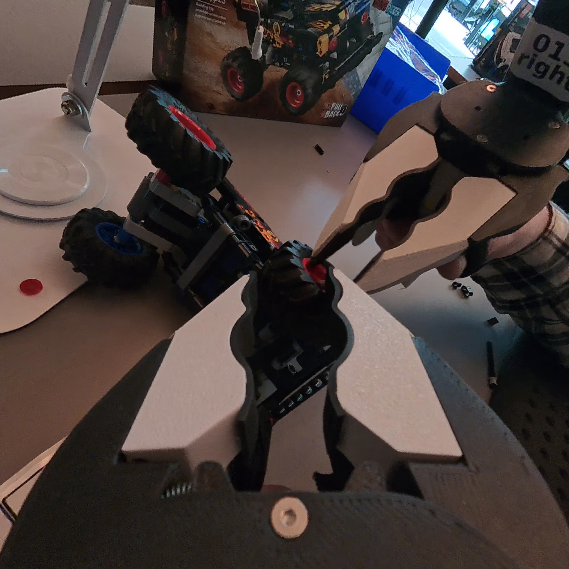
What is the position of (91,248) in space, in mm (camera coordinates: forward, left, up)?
(186, 115, 20)

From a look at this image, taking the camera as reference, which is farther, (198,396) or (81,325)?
(81,325)

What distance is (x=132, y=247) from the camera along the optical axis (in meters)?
0.202

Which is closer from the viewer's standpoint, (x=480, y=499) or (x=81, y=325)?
(x=480, y=499)

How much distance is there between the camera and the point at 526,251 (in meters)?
0.243

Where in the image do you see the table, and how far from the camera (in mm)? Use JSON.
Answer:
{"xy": [29, 368], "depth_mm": 176}

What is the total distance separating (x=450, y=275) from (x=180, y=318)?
189 mm

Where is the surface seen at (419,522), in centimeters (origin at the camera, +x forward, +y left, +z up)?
(4.5, -2.2, -3.8)

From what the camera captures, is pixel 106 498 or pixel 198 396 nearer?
pixel 106 498

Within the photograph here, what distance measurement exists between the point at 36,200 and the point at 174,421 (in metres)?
0.236

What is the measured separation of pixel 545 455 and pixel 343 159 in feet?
1.376

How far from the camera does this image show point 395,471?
2.32 inches

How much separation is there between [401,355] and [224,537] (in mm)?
62

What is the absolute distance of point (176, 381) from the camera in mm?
77

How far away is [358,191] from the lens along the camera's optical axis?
0.527 ft

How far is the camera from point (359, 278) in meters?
0.146

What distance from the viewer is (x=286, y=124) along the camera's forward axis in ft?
1.462

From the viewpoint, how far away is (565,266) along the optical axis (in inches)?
9.78
